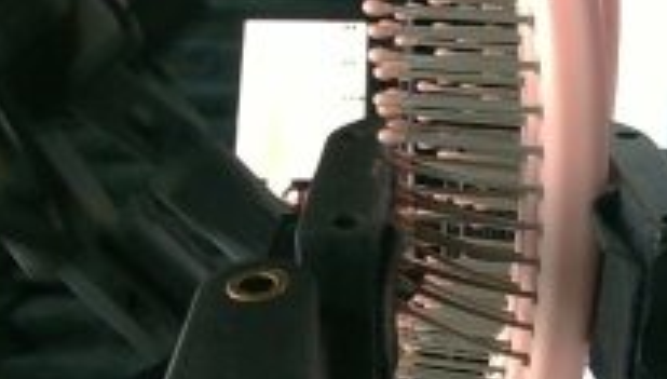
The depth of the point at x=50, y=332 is 224 centimeters.
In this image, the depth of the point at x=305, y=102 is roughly 188 centimeters.
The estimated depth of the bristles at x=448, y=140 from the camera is 10 centimeters.
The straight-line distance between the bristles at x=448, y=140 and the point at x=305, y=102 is 179 centimeters.
